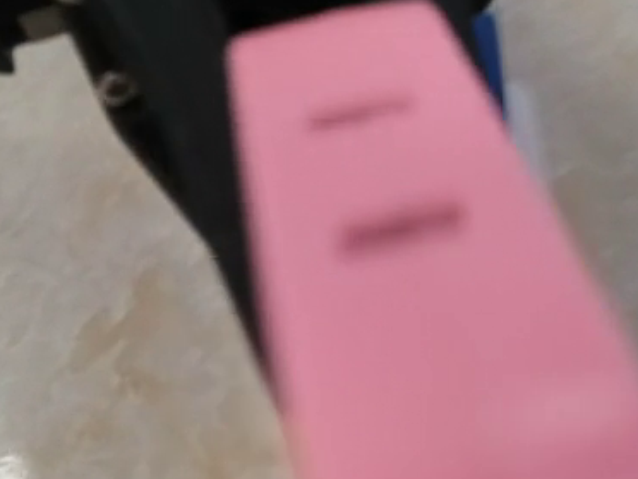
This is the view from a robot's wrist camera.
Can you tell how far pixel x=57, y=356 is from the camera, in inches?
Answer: 11.7in
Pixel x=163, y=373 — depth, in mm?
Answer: 289mm
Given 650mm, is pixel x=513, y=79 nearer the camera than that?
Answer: yes
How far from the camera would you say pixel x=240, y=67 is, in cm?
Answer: 6.4cm
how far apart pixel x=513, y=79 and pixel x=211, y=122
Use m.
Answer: 0.325m
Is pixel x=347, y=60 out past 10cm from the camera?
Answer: no
